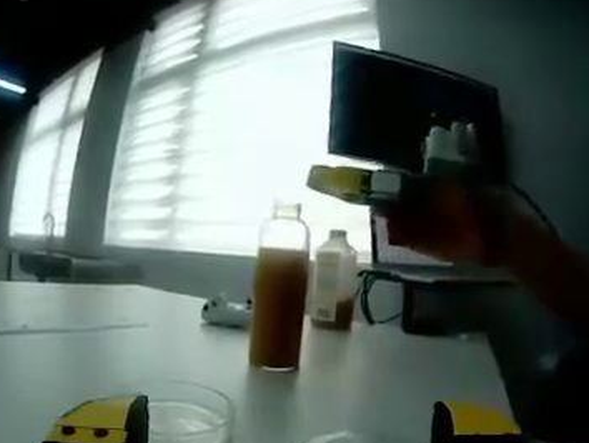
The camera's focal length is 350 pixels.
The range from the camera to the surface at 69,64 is 295cm.
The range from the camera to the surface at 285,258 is 42cm.
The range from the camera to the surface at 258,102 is 174cm.
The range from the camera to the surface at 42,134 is 308cm.
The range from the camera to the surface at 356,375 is 42cm.
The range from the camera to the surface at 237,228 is 167cm.
